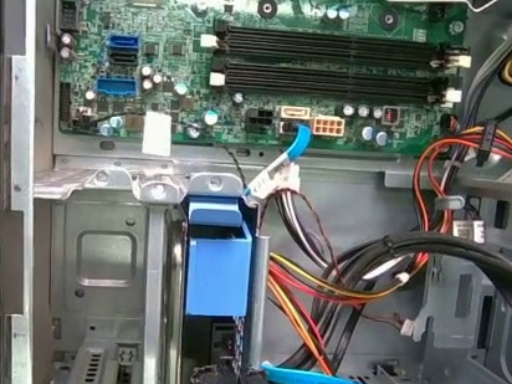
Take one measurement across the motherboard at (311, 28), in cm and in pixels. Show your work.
Actual size ≈ 24.4 cm
Edge pixels: (58, 21), (464, 33)
Apparent size = sqrt((464 - 58)^2 + (33 - 21)^2) = 406 px
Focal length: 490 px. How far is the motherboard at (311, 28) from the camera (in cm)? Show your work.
Depth = focal length * actual size / apparent size = 490 * 24.4 / 406 = 29.4 cm
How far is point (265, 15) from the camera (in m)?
0.287
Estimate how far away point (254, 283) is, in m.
0.173
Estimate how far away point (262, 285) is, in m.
0.174
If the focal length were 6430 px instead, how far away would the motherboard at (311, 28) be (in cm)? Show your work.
Depth = focal length * actual size / apparent size = 6430 * 24.4 / 406 = 386.4 cm
